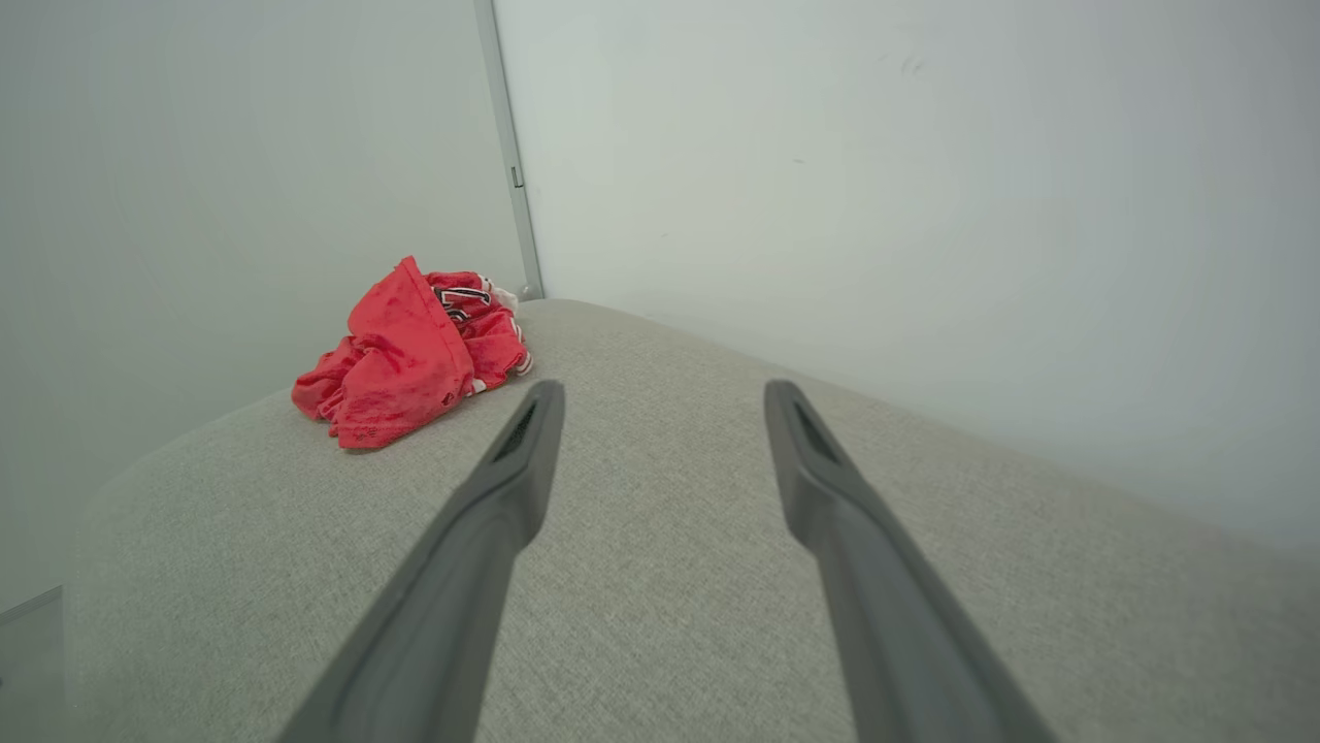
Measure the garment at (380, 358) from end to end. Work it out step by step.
True size ≈ 19.7 cm
Endpoints: (295, 403), (497, 298)
Size in pixels = √((497 - 295)² + (403 - 298)²) = 228 px
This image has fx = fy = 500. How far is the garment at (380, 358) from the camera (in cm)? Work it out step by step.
Depth = focal length · true size / size in pixels = 500 · 19.7 / 228 = 43.2 cm
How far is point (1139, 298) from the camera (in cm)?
39.2
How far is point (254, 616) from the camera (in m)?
0.261
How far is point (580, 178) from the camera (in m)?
0.809
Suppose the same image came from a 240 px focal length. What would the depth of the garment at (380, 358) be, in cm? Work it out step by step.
Depth = focal length · true size / size in pixels = 240 · 19.7 / 228 = 20.7 cm
